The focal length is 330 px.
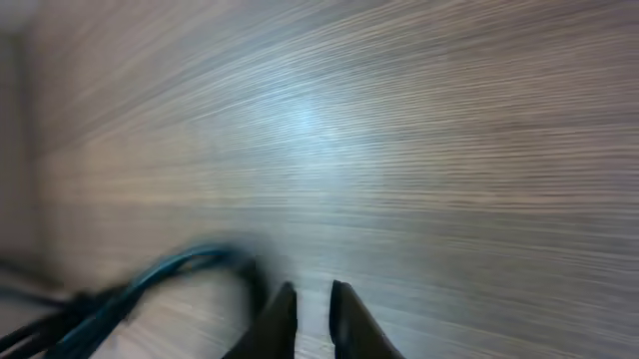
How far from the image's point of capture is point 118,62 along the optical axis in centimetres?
46.8

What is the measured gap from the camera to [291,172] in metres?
0.302

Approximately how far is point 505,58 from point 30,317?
1006 mm

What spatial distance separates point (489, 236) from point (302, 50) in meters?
0.209

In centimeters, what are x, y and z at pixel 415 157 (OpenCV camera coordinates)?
(7.2, -1.6, 23.5)

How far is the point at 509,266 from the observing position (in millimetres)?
207

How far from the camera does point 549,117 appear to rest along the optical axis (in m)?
0.188

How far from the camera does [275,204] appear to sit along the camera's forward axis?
318 millimetres

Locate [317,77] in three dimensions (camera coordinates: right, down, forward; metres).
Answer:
(0.001, -0.087, 0.277)

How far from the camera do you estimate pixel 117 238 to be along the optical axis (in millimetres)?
523

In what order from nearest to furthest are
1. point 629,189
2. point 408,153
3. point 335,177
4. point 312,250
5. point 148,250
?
point 629,189 → point 408,153 → point 335,177 → point 312,250 → point 148,250

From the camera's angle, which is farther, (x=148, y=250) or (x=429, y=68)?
(x=148, y=250)

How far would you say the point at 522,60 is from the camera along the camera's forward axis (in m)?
0.192

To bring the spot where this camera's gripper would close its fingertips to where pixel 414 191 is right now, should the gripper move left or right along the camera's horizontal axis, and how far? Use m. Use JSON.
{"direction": "right", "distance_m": 0.073}

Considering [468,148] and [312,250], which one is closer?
[468,148]

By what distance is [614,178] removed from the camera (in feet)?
0.571

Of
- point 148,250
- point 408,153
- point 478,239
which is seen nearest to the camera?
point 478,239

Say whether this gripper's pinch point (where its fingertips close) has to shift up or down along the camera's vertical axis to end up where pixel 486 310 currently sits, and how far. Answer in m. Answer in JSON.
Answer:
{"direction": "down", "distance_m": 0.055}

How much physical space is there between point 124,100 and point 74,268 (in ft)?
1.331

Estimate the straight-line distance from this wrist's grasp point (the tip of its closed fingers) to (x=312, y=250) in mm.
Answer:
205

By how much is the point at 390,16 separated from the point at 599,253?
0.656 ft

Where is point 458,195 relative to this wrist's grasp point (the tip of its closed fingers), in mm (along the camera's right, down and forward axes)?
(98, -23, 126)

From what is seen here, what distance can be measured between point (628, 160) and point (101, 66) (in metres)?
0.622

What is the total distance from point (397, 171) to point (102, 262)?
0.568m

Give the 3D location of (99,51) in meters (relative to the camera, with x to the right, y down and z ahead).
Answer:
(-0.338, -0.199, 0.499)

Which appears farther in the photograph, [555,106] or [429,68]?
[429,68]

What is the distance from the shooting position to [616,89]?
0.170 m
